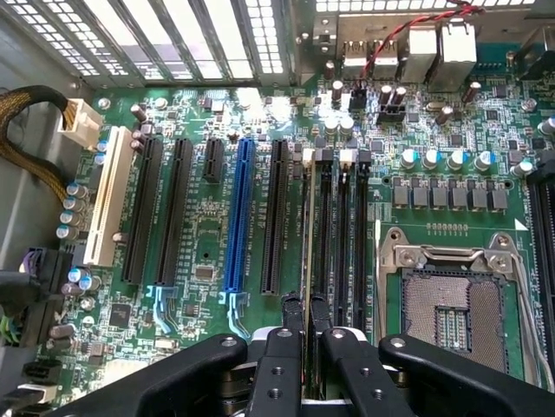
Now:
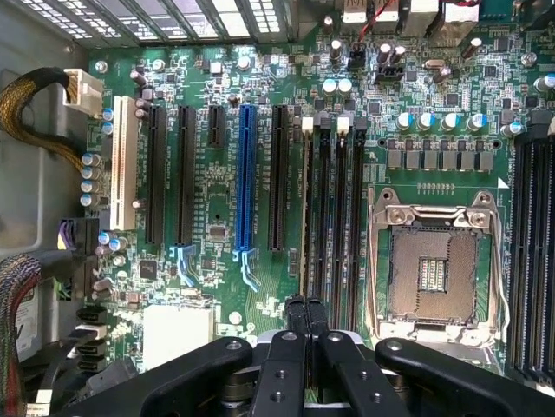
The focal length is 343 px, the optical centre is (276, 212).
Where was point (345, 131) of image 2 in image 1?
[348, 164]
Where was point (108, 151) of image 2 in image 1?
[96, 182]
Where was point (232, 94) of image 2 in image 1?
[232, 130]
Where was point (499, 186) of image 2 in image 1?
[517, 228]
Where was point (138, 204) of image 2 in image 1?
[119, 237]
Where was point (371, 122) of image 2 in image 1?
[374, 160]
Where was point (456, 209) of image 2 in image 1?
[473, 251]
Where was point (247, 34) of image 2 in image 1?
[251, 76]
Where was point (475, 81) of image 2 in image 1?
[478, 123]
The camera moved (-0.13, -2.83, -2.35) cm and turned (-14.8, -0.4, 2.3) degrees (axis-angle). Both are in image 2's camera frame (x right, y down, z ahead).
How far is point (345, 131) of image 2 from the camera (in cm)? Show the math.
In image 1: (348, 164)
Lens distortion: small
With the camera's turn undone = (348, 164) rotated by (14.8, 0.4, -2.3) degrees = (352, 65)
Disparity in y = 65 - 131 = -66 px
Pixels from centre = 65 - 212 = -147 px
Depth = (focal length * move down - pixels from centre * move ahead) / disparity = (343 * (-2.83) - (-147) * (-2.35)) / (-66) = (-970.69 - 345.45) / (-66) = -1316.14 / (-66) = 19.9 cm
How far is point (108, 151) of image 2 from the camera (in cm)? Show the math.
In image 1: (96, 182)
Lens distortion: small
With the camera's turn undone = (96, 182) rotated by (14.8, 0.4, -2.3) degrees = (86, 97)
Disparity in y = 97 - 151 = -54 px
Pixels from centre = 97 - 212 = -115 px
Depth = (focal length * move down - pixels from centre * move ahead) / disparity = (343 * (-2.83) - (-115) * (-2.35)) / (-54) = (-970.69 - 270.25) / (-54) = -1240.94 / (-54) = 23.0 cm
